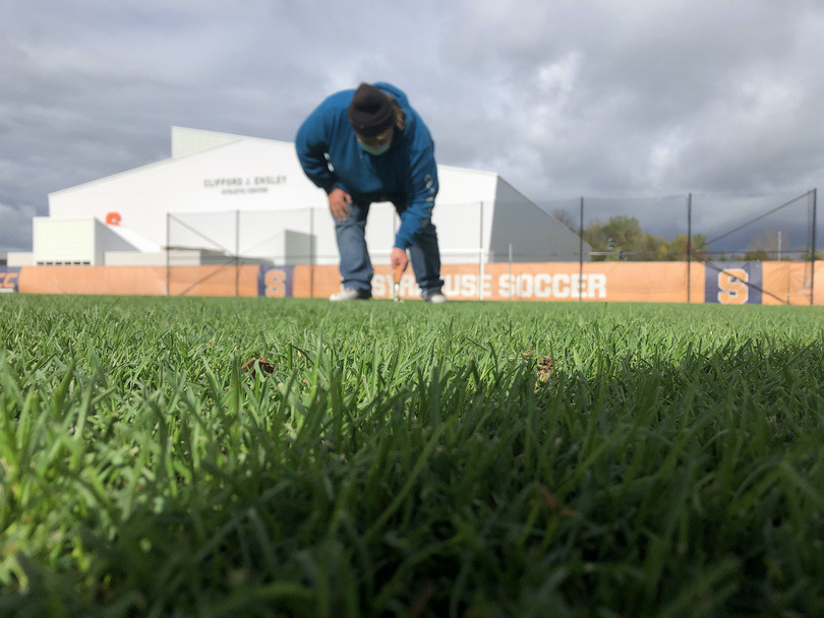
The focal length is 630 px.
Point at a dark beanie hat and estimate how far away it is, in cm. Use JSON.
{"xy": [370, 111], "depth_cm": 288.2}
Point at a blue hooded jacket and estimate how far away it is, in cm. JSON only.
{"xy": [370, 170], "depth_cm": 315.3}
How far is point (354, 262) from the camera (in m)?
3.312
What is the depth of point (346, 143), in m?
3.115
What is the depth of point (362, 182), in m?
3.189
